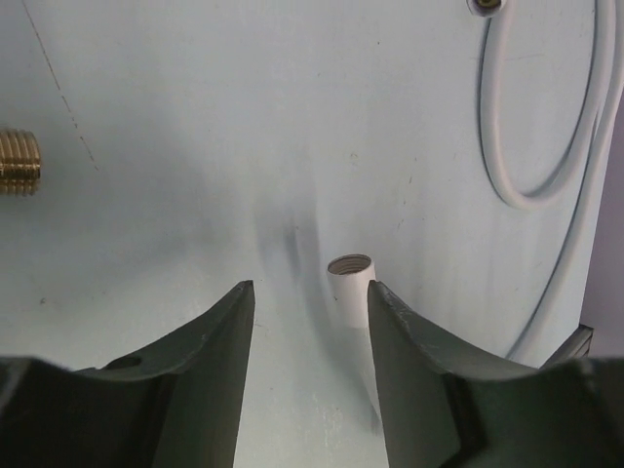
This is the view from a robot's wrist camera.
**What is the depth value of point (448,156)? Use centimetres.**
Point (448,156) sits about 28.4 cm away.

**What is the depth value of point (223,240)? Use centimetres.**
Point (223,240) sits about 17.7 cm away.

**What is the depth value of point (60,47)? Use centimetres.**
Point (60,47) sits about 12.4 cm away.

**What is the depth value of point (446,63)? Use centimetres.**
Point (446,63) sits about 26.0 cm away.

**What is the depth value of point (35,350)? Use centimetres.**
Point (35,350) sits about 13.6 cm away.

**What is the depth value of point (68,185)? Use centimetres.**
Point (68,185) sits about 13.3 cm away.

